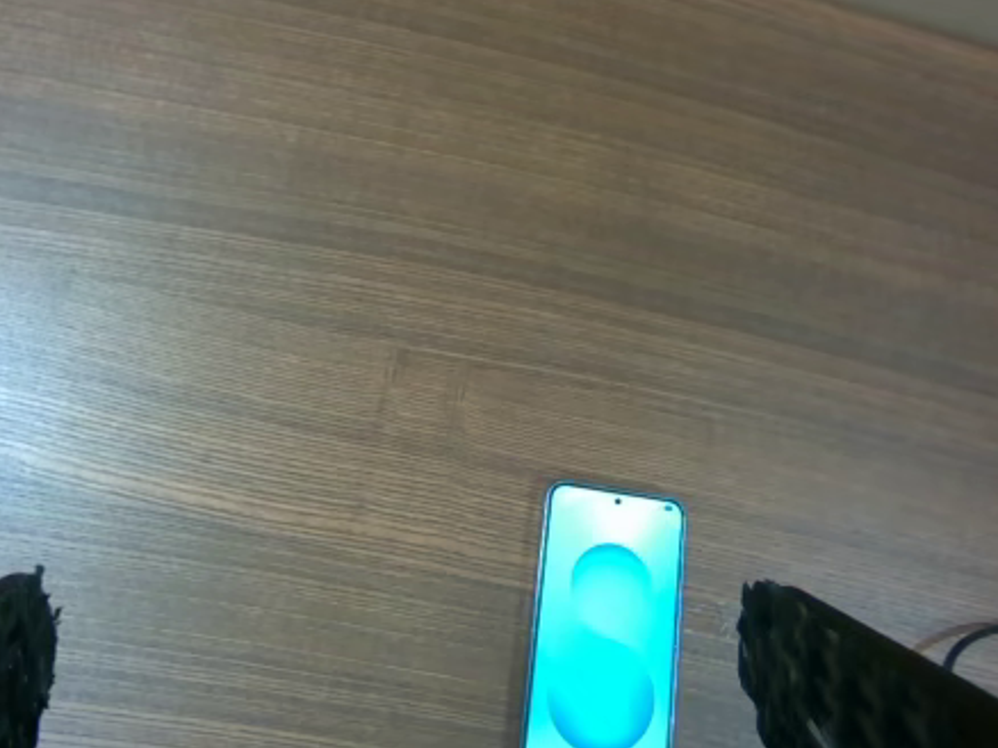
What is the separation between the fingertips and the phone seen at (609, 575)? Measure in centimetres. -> 28.5
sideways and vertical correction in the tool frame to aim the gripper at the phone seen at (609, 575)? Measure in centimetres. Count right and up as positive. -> [9.5, -17.7]
